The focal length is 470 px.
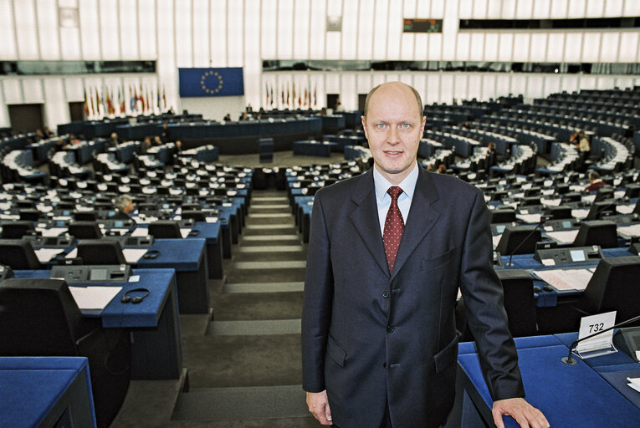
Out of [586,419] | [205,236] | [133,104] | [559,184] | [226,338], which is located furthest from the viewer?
[133,104]

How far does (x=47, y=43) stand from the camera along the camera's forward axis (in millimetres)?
24938

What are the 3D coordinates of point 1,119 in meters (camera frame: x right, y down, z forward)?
(-15.30, -4.56, 22.48)

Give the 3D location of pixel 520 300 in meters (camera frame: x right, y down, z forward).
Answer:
(1.40, 0.60, 3.27)

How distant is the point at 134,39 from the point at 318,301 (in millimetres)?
30793

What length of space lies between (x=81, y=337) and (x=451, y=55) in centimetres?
3329

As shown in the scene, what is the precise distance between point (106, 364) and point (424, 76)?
109 ft

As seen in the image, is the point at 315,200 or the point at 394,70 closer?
the point at 315,200

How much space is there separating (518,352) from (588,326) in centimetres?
34

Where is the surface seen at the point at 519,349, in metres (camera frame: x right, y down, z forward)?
(0.93, 0.63, 2.18)

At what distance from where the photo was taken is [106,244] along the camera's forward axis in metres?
4.01

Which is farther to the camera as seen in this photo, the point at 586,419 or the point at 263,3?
the point at 263,3

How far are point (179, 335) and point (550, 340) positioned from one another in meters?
2.79

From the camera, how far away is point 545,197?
845 cm

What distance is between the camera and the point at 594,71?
2938 centimetres

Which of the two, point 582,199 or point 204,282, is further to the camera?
point 582,199

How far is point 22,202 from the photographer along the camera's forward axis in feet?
28.1

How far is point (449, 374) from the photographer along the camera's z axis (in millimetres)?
1911

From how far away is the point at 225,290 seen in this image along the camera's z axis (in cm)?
668

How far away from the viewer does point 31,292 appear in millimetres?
2643

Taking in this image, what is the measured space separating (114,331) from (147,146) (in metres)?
17.3

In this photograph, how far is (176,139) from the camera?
22547 mm

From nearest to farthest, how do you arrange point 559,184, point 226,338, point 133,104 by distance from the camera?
point 226,338
point 559,184
point 133,104
